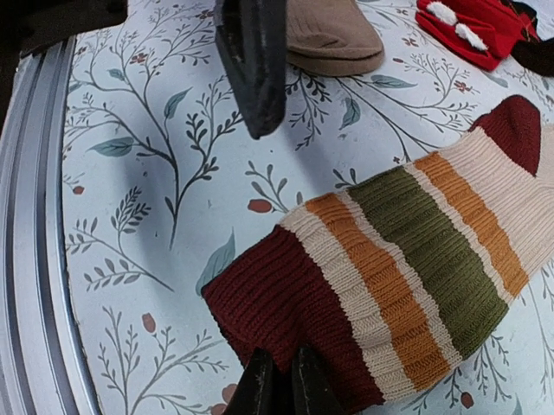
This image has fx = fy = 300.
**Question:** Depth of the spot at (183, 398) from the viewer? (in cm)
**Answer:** 9.3 centimeters

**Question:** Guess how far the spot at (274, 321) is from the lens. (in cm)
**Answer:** 9.2 centimeters

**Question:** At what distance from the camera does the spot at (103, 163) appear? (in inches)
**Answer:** 5.8 inches

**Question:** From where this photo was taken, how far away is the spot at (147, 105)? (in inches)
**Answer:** 6.6 inches

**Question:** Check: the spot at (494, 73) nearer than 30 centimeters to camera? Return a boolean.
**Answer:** true

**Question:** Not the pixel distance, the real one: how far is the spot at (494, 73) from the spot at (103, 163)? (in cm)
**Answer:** 29.2 centimeters

